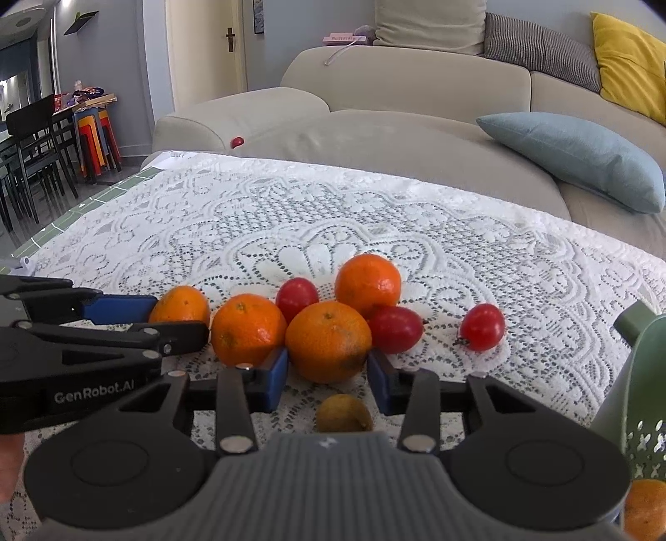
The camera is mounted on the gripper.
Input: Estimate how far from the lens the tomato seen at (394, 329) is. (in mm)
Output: About 174 mm.
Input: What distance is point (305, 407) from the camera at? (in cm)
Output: The depth is 16.2 cm.
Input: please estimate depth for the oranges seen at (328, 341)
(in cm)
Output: About 14.4 cm.
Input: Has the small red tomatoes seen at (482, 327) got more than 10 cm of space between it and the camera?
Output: yes
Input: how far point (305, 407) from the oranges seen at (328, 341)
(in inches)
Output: The distance is about 1.8 in.
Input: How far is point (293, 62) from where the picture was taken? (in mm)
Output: I'd say 1087 mm.
